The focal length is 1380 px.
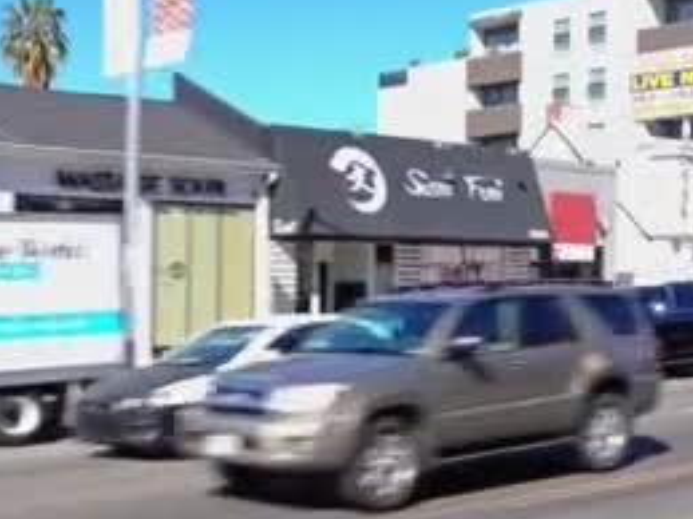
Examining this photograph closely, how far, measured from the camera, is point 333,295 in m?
30.5

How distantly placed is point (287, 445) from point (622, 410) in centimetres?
401

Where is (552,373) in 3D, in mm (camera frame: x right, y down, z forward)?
(1845, 1021, 12370)

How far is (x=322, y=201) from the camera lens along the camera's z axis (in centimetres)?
2815

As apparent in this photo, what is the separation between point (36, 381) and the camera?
16467 mm

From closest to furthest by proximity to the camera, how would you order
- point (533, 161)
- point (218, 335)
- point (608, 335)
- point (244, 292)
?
point (608, 335)
point (218, 335)
point (244, 292)
point (533, 161)

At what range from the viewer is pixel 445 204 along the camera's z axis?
30.6 metres

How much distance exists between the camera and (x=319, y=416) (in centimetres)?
1046

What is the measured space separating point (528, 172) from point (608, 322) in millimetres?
20189

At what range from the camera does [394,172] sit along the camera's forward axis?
97.2ft

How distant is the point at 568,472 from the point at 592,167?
24.2 m

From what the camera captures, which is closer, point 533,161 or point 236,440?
point 236,440

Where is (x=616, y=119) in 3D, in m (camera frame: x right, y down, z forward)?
(14.70, -7.61, 76.05)

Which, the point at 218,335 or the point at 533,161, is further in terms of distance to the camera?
the point at 533,161

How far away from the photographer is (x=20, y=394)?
1644cm

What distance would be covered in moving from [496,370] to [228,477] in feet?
8.48

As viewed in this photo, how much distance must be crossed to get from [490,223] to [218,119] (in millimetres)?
6712

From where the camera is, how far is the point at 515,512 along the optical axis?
1047cm

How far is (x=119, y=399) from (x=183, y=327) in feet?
39.8

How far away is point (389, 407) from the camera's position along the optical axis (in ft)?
35.4

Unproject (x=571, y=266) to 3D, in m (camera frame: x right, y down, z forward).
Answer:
(5.82, 0.18, 35.95)

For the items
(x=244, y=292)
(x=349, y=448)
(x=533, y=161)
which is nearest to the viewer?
(x=349, y=448)

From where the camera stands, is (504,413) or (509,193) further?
(509,193)
